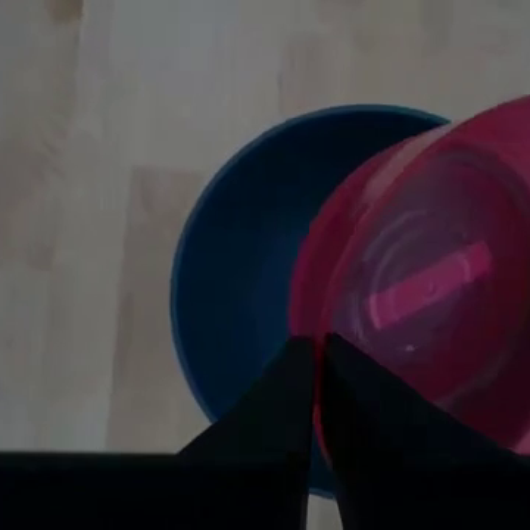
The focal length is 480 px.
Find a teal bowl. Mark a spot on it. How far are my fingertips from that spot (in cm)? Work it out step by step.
Where the fingertips would meet: at (312, 349), depth ~ 10.9 cm
Teal bowl: at (231, 295), depth ~ 20.4 cm
Ahead = object depth - fingertip depth = 20.4 - 10.9 = 9.5 cm
Right of the fingertips ~ -2.5 cm
Down from the fingertips ~ -0.7 cm
Total distance = sqrt(ahead**2 + right**2 + down**2) = sqrt(9.5**2 + (-2.5)**2 + (-0.7)**2) = 9.8 cm
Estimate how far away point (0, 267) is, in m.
0.28
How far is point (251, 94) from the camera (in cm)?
28.3
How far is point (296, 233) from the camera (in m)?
0.22
